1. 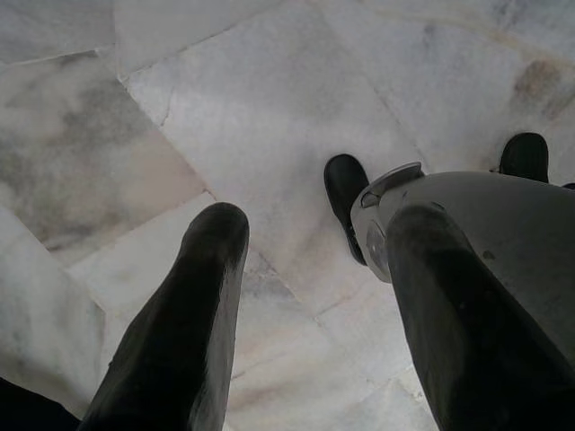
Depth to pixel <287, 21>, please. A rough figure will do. Approximately 56 centimeters.
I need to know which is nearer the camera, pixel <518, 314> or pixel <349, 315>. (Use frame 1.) Pixel <518, 314>.
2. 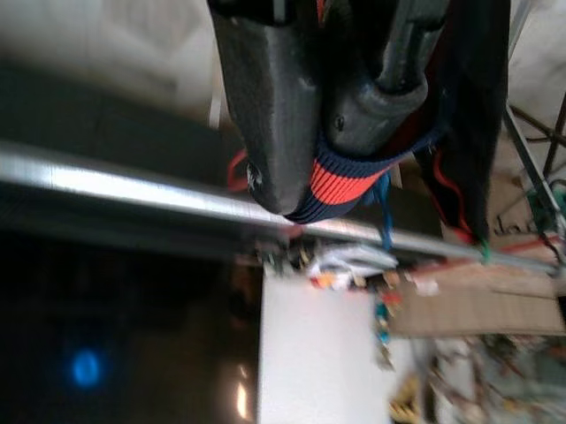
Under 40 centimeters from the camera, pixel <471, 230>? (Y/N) N.
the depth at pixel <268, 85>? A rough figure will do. Approximately 9 centimeters.
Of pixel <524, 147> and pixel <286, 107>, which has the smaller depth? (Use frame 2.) Pixel <286, 107>.
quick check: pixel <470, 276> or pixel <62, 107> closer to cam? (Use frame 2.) Pixel <62, 107>.
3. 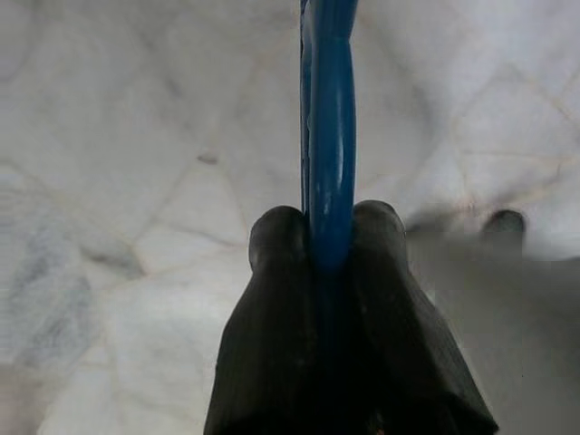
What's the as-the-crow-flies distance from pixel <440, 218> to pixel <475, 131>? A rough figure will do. Approximately 14 centimeters.
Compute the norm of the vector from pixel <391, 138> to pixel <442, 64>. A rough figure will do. Approximately 13 centimeters.
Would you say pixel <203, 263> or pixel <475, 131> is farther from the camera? Pixel <203, 263>.
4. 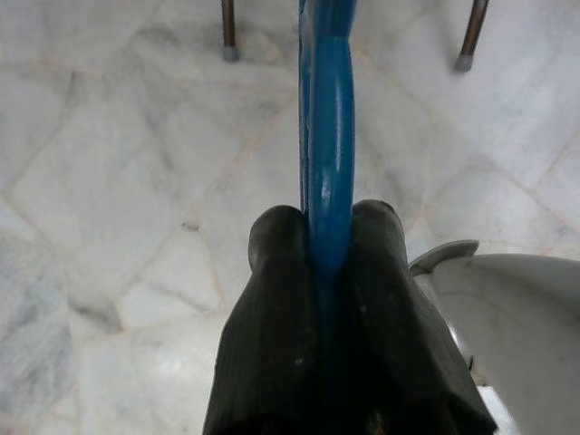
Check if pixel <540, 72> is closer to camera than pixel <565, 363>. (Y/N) N.
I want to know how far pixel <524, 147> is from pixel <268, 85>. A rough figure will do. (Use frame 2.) Approximately 91 centimeters.
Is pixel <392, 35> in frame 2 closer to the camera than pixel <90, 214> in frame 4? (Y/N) Y.
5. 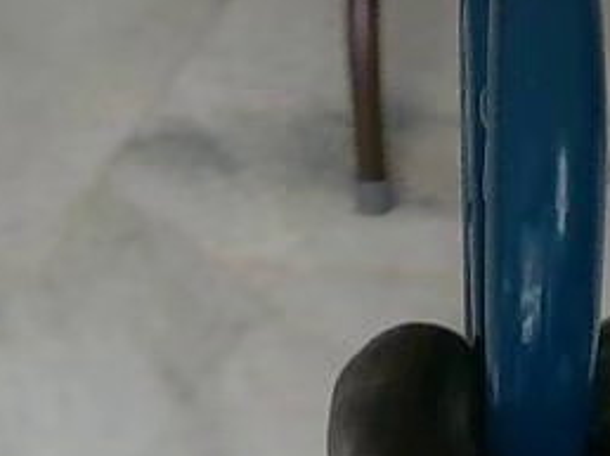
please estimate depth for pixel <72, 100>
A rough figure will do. Approximately 73 centimeters.
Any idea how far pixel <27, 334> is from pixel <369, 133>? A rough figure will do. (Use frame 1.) Approximately 72 centimeters.
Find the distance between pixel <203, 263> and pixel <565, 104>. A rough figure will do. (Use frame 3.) Approximately 63 centimeters.
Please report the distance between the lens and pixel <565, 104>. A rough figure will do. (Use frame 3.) Approximately 55 centimeters.
